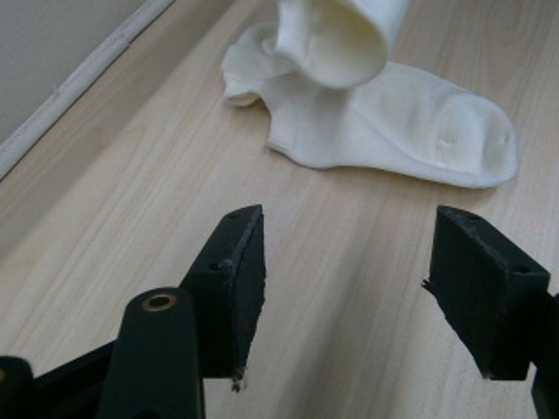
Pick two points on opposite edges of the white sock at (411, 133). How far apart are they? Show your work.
Actual size ~ 15.4 cm
Edge pixels: (224, 75), (516, 166)
Size in the image = sqrt((516 - 224)**2 + (166 - 75)**2) = 306 px
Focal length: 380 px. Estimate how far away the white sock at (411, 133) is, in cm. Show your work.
Distance = focal length * actual size / size in the image = 380 * 15.4 / 306 = 19.1 cm
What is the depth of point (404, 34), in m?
0.230
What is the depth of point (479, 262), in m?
0.080
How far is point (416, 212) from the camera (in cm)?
17.6
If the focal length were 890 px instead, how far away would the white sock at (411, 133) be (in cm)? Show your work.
Distance = focal length * actual size / size in the image = 890 * 15.4 / 306 = 44.8 cm
